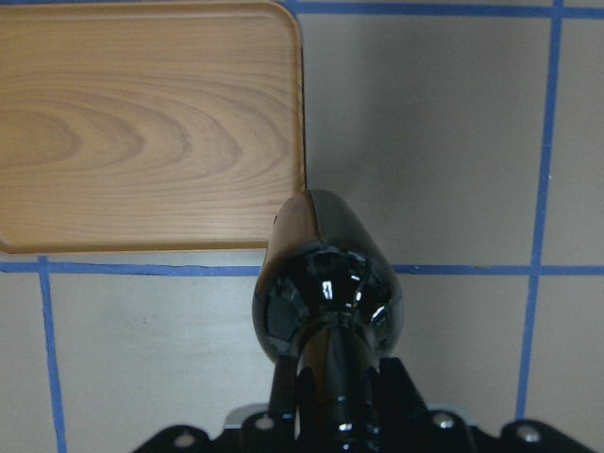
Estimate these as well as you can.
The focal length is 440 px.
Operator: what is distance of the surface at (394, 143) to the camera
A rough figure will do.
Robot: approx. 41 centimeters
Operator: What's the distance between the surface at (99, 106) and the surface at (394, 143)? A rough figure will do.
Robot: approx. 27 centimeters
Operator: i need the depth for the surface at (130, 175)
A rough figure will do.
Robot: approx. 41 centimeters
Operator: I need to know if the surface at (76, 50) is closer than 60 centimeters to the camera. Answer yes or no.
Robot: yes
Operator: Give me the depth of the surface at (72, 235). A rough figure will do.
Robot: approx. 42 centimeters
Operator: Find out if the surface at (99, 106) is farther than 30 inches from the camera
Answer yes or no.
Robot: no
